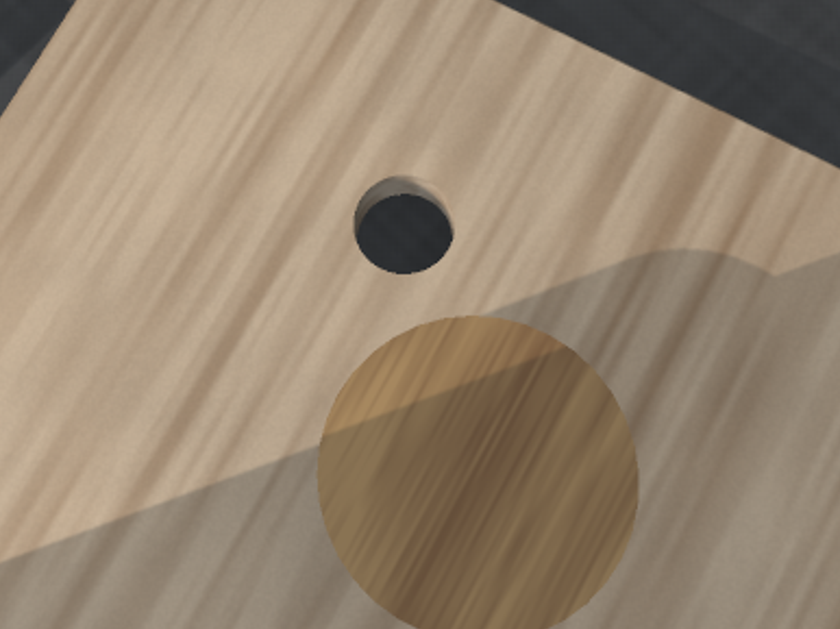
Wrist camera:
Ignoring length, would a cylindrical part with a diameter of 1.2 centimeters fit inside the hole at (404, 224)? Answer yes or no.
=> Yes
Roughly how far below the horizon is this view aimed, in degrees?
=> 82
